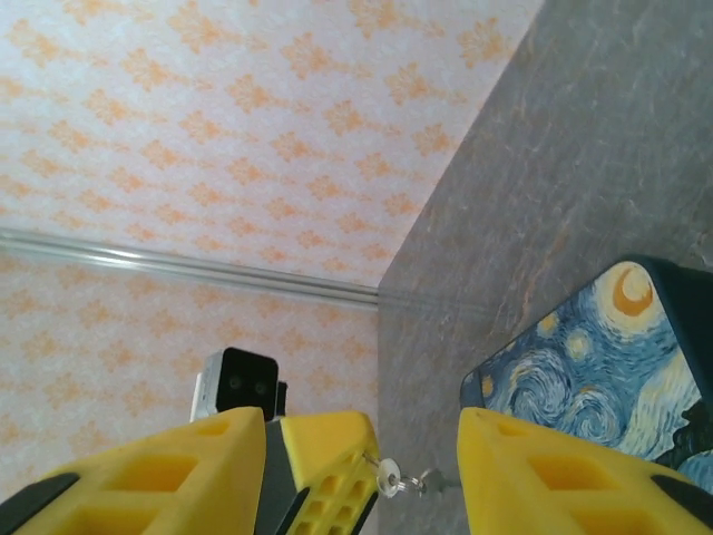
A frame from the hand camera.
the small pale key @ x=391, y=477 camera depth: 187 mm
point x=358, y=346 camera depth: 895 mm
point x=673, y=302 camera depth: 162 mm
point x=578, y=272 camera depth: 320 mm
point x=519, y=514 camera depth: 60 mm
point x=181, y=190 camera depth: 705 mm
